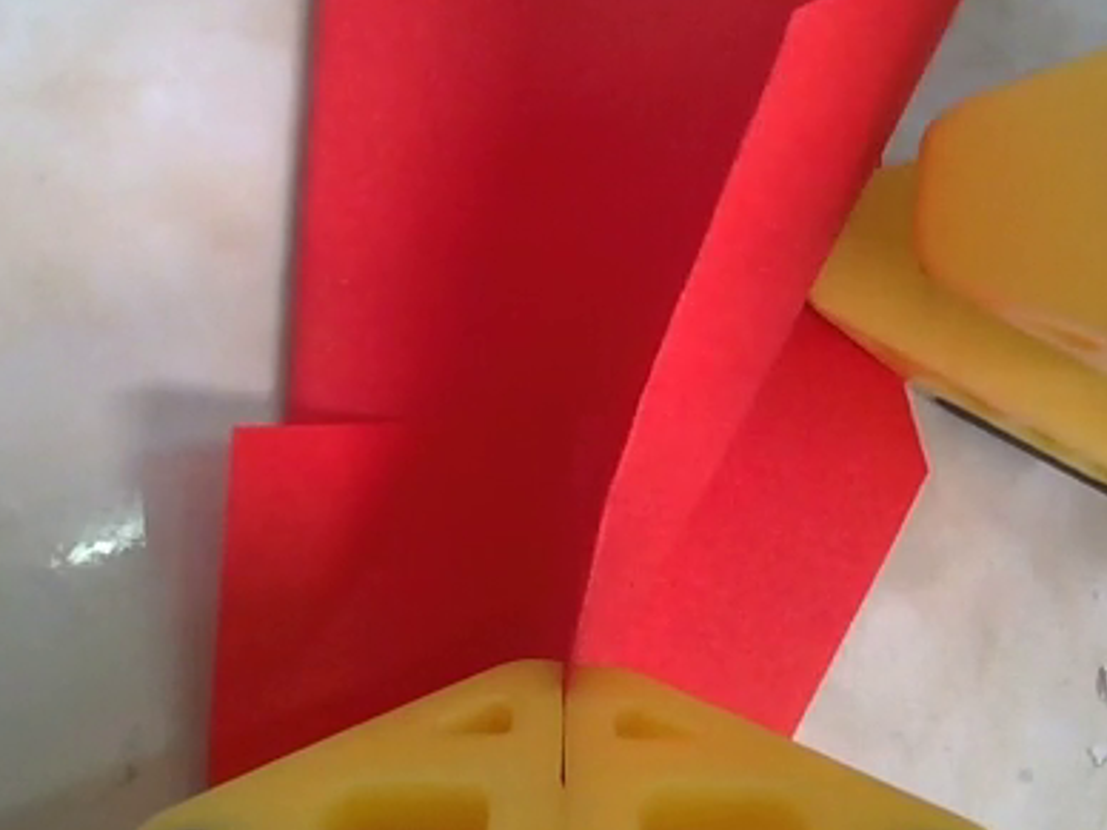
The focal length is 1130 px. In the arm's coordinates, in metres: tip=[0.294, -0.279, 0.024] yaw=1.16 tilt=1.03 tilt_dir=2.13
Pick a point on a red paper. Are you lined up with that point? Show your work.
Red paper: at (529, 195)
Going straight down, the gripper lands at: (486, 718)
Offset right in the picture ≈ 0.000 m
Offset up in the picture ≈ 0.050 m
Picture right, in the arm's axes = (cos(yaw), sin(yaw)) = (cos(1.16), sin(1.16)) = (0.399, 0.917)
Picture up, in the arm's axes = (-sin(yaw), cos(yaw)) = (-0.917, 0.399)
Move = offset right * picture right + offset up * picture up = 0.000 * (0.399, 0.917) + 0.050 * (-0.917, 0.399) = (-0.046, 0.020) m
Goal = tip + move = (0.294, -0.279) + (-0.046, 0.020) = (0.248, -0.259) m
Distance to move = sqrt((-0.046)^2 + 0.020^2) = 0.050 m
Lined up (within 0.02 m)? 0.050 >= 0.02, so no
